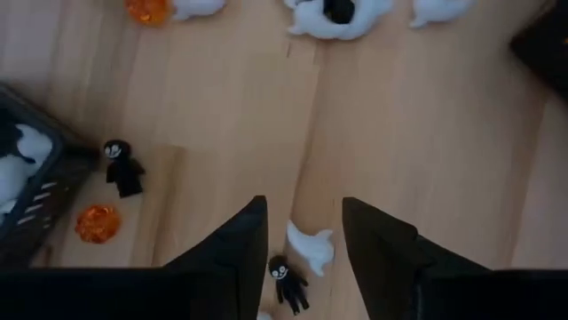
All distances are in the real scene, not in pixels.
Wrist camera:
Straight-line distance, pixel (61,51) to pixel (271,208): 16.4 centimetres.
Straight-line distance, the tiny white ghost trinket located at (311,251) to pixel (514,168): 13.3 centimetres.
Straight-line distance, pixel (372,202) to pixel (38,30): 23.4 centimetres.
Straight-line distance, pixel (90,57) to pixel (294,93): 13.0 centimetres.
Looking through the camera, the tiny white ghost trinket located at (311,251) is about 17.2 centimetres away.
The range from the camera to pixel (61,51) is 17.8 centimetres.
Along the camera's viewing axis, pixel (372,202) is 17.5 centimetres out.
